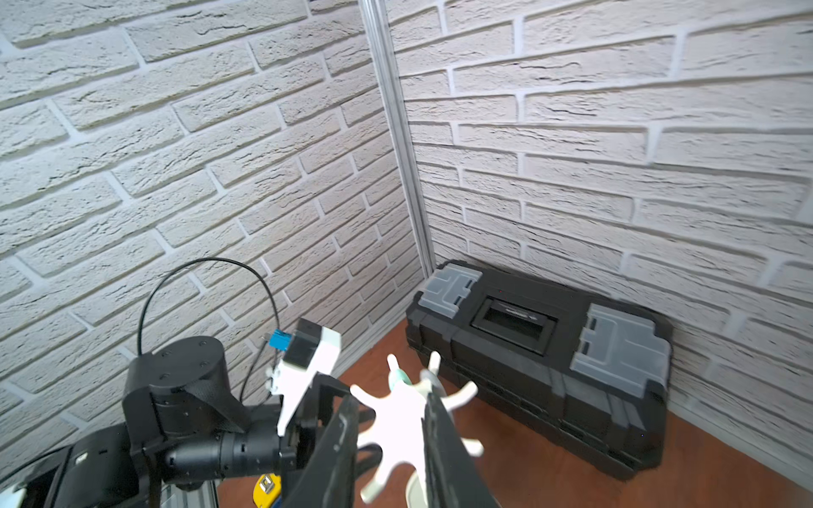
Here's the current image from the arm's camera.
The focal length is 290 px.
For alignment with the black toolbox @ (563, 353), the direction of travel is right.
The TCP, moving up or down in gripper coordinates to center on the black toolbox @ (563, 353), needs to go 0.238 m down.
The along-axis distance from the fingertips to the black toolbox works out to 0.262 m.
